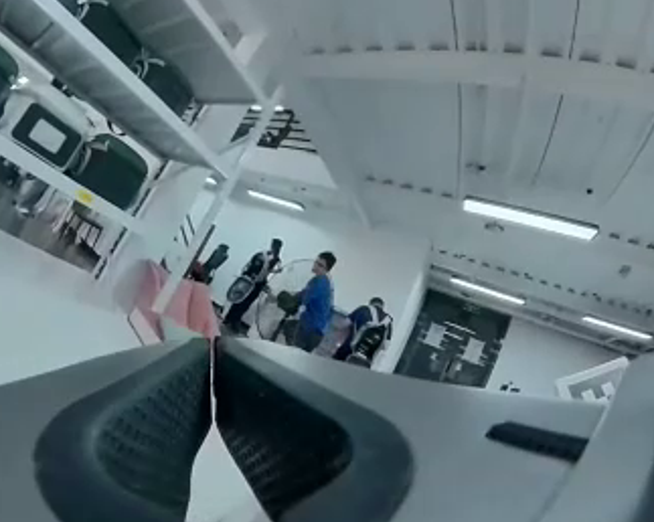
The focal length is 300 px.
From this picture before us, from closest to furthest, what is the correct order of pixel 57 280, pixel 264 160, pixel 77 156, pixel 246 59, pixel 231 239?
pixel 77 156 < pixel 57 280 < pixel 246 59 < pixel 264 160 < pixel 231 239

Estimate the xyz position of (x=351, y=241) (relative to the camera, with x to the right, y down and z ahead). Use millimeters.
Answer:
(415, -321, 5451)

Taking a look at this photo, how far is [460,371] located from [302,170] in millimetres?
5565

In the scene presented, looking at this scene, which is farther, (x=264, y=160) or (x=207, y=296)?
(x=264, y=160)

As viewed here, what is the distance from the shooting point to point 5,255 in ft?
2.73

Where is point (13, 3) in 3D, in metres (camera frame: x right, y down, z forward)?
(-0.997, -0.854, 0.420)

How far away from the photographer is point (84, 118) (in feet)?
2.62

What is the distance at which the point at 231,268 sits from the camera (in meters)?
5.87

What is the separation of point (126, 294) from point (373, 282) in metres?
4.13

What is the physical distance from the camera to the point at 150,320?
755 mm

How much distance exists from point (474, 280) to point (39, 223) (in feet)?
24.45

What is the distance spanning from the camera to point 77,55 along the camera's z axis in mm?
683

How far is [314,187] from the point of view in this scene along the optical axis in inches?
195.24

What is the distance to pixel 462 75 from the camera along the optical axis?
190.1 cm

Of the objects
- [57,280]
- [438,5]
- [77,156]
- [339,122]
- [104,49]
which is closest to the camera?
[104,49]

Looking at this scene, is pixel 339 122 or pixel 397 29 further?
pixel 339 122

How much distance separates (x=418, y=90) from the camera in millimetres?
2403

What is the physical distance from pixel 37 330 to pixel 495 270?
21.163ft

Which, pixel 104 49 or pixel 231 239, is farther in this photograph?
pixel 231 239

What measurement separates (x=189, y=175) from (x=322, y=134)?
183.2cm

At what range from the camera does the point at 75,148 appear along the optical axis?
0.81 m

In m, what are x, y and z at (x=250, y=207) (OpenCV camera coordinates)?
(-1.521, -1.068, 6.051)

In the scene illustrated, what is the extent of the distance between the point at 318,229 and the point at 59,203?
4.35 meters
